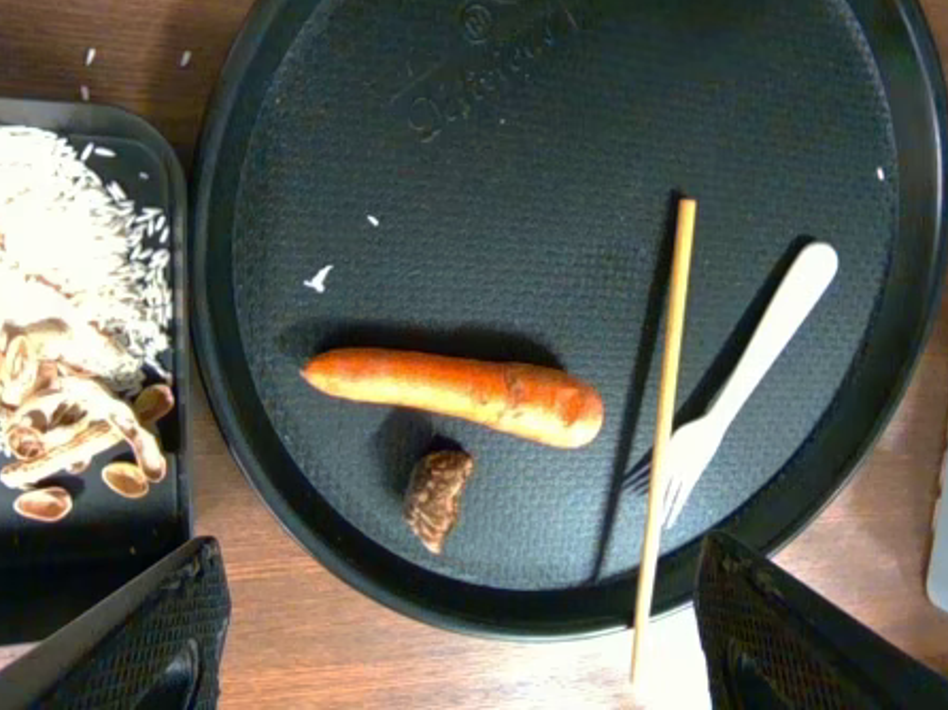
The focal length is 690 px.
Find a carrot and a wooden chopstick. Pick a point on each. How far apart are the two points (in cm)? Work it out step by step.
Carrot: pixel (534, 402), depth ≈ 28.8 cm
Wooden chopstick: pixel (685, 203), depth ≈ 31.6 cm
Offset across the image ≈ 11.4 cm
Depth offset = 31.6 - 28.8 = 2.8 cm
Distance = √(offset across the image² + depth offset²) = √(11.4² + 2.8²) = 11.7 cm
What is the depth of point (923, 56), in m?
0.32
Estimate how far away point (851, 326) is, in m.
0.36
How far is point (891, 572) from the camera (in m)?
0.42
